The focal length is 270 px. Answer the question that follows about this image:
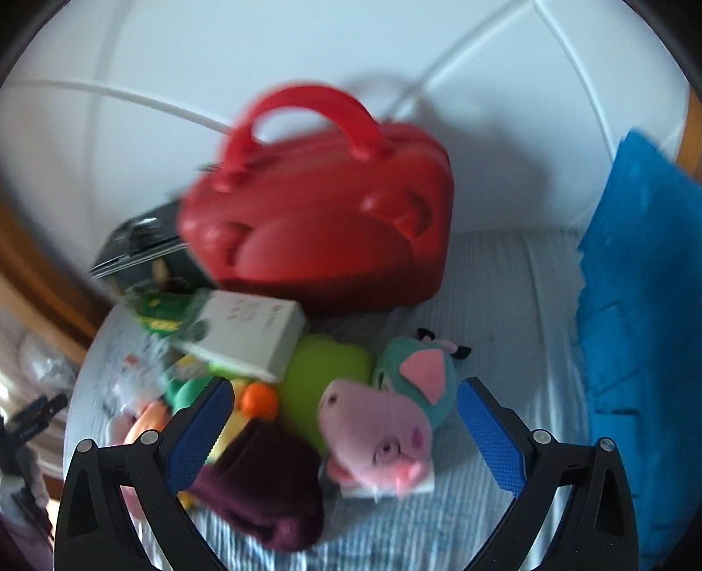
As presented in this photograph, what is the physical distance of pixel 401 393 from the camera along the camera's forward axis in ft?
0.716

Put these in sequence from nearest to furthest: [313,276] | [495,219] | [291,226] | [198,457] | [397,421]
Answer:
[198,457] → [397,421] → [291,226] → [313,276] → [495,219]

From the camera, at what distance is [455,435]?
27.4 cm

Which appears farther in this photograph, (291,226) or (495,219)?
(495,219)

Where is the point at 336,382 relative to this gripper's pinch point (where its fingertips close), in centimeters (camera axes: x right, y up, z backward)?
(-0.8, -2.4, -6.4)

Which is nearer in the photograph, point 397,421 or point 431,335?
point 397,421

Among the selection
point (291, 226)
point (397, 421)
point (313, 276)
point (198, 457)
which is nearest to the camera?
point (198, 457)

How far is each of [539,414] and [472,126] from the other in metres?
0.389

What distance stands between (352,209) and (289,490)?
0.771ft

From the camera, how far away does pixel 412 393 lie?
21.8 centimetres

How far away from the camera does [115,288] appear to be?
0.333m

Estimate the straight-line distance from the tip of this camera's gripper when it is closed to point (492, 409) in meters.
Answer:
0.070

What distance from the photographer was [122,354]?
0.422m

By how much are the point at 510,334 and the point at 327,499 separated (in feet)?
1.060

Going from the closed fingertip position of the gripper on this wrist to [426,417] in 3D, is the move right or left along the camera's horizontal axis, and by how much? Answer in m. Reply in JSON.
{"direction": "right", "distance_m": 0.065}

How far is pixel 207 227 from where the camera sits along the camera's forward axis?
230mm

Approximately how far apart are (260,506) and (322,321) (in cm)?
26.7

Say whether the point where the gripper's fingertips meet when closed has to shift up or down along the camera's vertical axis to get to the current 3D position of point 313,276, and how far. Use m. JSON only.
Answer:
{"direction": "up", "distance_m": 0.060}

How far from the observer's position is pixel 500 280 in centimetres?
38.3

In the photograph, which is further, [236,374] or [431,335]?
[431,335]

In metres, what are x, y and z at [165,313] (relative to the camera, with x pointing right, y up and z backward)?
(-0.263, -0.020, -0.332)

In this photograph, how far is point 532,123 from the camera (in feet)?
0.841

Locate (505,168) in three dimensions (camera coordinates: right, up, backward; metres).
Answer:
(0.244, 0.202, -0.327)

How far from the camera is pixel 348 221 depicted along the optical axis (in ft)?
0.737

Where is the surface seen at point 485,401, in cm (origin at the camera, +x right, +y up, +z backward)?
(5.2, -3.8, -8.7)

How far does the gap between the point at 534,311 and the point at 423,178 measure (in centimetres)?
28.8

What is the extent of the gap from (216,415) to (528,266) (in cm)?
48.1
